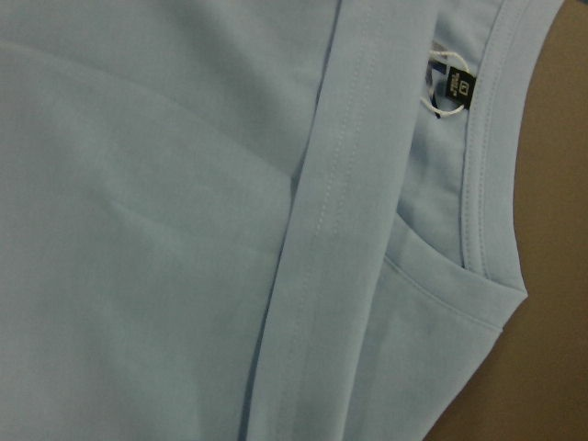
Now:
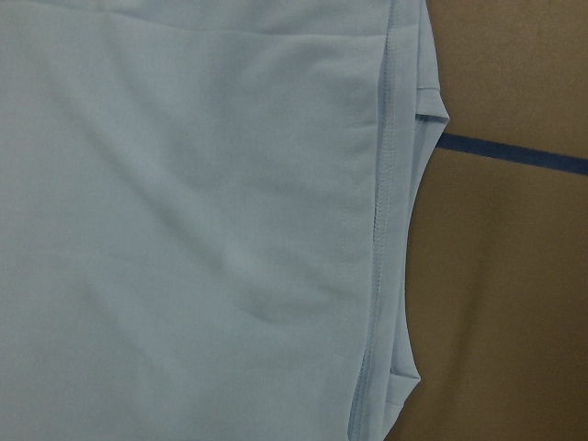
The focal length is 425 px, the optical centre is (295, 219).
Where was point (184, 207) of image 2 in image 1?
[210, 0]
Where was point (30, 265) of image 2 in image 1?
out of view
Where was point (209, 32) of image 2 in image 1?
out of view
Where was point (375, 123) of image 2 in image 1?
out of view
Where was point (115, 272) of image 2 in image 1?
[77, 78]
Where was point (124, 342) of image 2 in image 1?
[74, 191]
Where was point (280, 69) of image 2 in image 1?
out of view
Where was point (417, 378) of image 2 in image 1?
[523, 293]
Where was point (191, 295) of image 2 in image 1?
[202, 132]
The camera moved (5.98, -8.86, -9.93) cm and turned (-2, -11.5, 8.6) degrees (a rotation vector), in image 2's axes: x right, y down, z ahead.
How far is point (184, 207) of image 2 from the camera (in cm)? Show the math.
In image 1: (210, 0)
Lens distortion: small
Without the rotation = (210, 0) rotated by (2, 11.5, -8.6) degrees = (263, -4)
Parallax in y = -4 - 207 = -211 px
Pixels from centre = -4 - 219 = -223 px
Depth = (focal length * move down - pixels from centre * move ahead) / parallax = (425 * (-8.86) - (-223) * (-9.93)) / (-211) = (-3765.5 - 2214.39) / (-211) = -5979.89 / (-211) = 28.3 cm
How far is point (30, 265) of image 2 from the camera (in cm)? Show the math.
In image 1: out of view, so can't triangulate
Depth: about 29.6 cm
